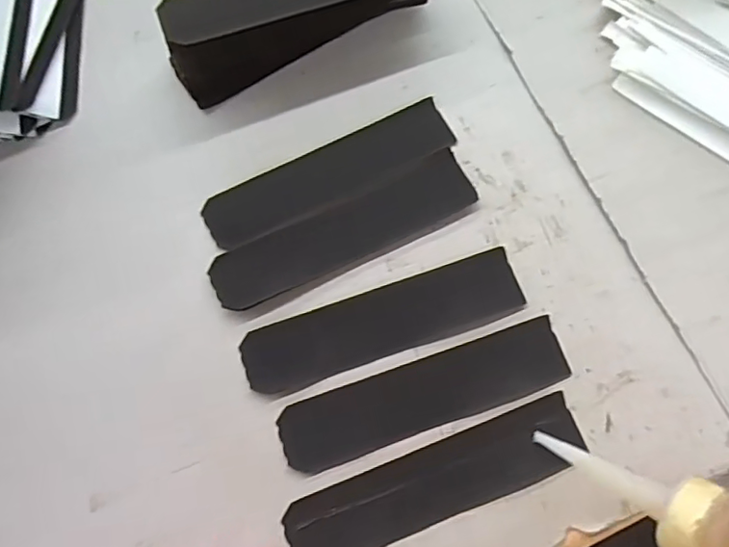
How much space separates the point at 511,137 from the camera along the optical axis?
1.042 feet

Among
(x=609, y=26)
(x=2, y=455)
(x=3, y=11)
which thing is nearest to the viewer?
(x=2, y=455)

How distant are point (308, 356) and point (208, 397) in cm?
5.0

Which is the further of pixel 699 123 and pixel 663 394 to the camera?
pixel 699 123

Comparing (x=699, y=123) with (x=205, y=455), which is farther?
(x=699, y=123)

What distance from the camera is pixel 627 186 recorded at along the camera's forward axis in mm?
307

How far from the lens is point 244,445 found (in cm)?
25.8

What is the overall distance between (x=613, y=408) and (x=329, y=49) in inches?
9.86

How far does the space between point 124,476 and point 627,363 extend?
24.2cm

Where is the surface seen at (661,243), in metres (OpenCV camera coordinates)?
(0.157, -0.016, 0.300)

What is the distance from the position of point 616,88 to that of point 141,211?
0.27 metres

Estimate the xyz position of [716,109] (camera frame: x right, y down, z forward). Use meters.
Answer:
(0.195, -0.091, 0.315)

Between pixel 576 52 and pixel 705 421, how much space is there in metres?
0.21

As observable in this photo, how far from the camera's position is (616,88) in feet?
1.08

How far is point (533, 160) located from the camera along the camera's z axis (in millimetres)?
313

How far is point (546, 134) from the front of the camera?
0.32 m

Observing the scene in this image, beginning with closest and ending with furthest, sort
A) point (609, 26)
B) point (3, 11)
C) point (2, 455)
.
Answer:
point (2, 455)
point (3, 11)
point (609, 26)

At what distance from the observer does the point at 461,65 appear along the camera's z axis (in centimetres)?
33.0

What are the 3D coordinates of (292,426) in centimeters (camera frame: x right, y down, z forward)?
(-3.4, 7.1, 26.4)

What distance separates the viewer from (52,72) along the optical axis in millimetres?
311

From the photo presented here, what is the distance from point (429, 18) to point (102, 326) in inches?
10.04

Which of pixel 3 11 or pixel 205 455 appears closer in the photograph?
pixel 205 455

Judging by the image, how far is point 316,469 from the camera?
0.26 metres
